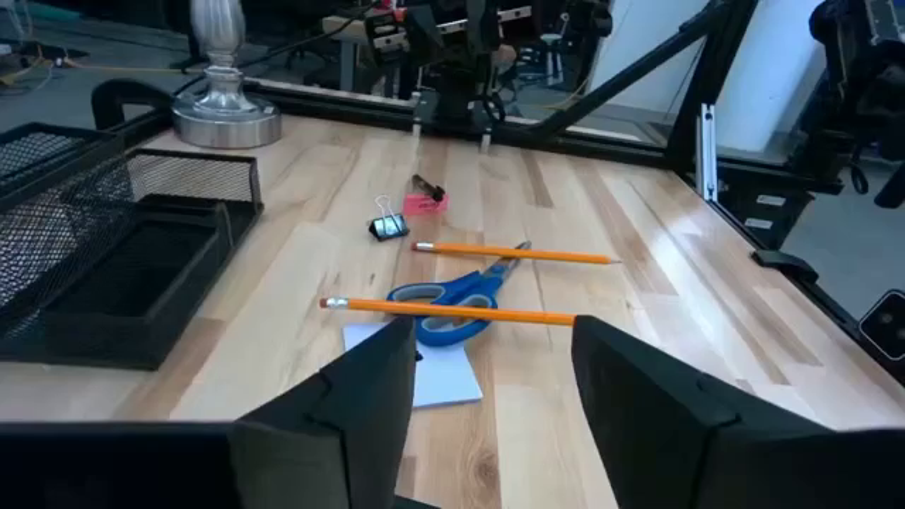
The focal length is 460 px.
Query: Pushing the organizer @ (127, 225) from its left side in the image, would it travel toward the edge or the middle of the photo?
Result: the middle
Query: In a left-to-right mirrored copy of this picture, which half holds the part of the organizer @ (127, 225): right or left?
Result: right
